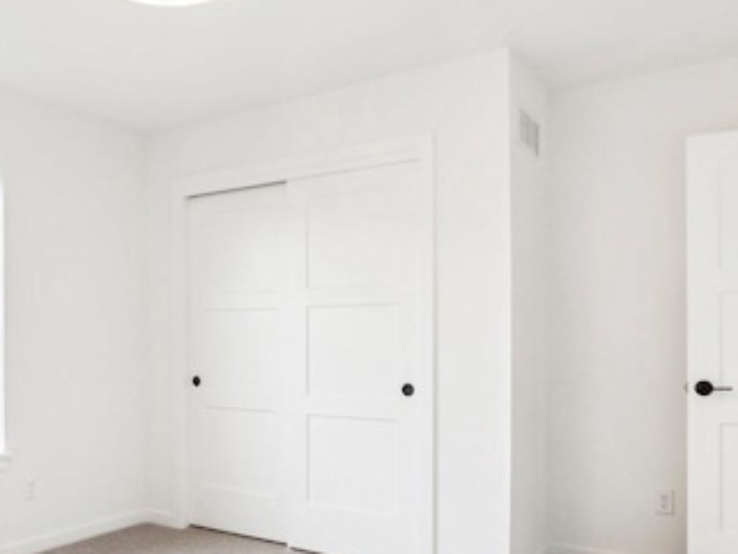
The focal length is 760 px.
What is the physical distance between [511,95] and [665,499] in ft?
7.24

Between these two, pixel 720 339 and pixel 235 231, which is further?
pixel 235 231

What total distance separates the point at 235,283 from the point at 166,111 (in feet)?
3.68

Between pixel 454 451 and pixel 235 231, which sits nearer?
pixel 454 451

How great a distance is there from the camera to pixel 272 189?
4562 millimetres

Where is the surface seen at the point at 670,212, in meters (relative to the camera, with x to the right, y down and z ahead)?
(1.49, -0.31, 4.30)

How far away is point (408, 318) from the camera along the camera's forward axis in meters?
4.06

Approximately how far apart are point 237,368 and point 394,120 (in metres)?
1.72

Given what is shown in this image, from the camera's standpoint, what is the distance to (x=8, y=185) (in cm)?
393

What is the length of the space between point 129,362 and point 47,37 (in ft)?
7.11

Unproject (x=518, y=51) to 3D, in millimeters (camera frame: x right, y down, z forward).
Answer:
(676, -1066, 3939)

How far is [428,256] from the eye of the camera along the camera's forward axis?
3.99m

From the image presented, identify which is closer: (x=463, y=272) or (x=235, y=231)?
(x=463, y=272)

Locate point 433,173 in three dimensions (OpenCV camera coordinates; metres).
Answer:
(0.30, -0.51, 4.01)

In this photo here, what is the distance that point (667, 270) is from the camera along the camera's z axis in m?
4.29

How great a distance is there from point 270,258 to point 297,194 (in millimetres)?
428

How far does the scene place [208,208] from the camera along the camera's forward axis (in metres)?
4.77

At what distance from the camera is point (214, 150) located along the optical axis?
4.70 metres

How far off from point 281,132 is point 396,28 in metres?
1.13

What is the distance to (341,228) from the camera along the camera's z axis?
4260 mm

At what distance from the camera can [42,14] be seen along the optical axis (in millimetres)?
3119
